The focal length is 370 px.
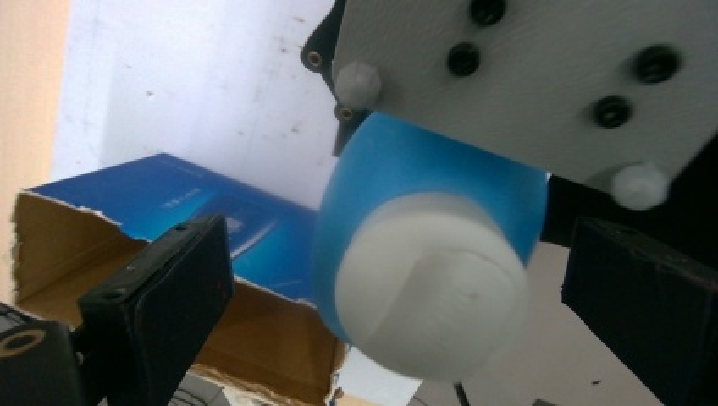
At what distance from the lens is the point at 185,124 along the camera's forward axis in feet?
1.265

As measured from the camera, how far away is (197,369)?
0.928 ft

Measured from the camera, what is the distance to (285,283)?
10.28 inches

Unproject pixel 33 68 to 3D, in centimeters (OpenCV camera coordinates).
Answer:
(-34.2, -14.2, 38.2)

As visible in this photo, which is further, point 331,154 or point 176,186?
point 331,154

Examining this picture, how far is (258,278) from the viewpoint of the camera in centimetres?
25.5

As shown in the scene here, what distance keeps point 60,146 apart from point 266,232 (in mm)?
282

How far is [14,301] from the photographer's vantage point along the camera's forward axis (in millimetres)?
271

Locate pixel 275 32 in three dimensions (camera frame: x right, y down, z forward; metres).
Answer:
(-0.081, -0.163, 0.350)

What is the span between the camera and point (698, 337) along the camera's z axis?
7.2 centimetres

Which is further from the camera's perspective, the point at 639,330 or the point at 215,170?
the point at 215,170

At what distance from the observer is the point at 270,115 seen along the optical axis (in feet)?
1.232

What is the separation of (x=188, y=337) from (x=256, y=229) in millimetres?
231

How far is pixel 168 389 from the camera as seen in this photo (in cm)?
8.2

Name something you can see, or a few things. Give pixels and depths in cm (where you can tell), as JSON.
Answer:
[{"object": "open-topped box", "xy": [168, 210], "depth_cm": 28.9}, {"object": "white cap", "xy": [432, 286]}]

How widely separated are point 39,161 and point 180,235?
455mm
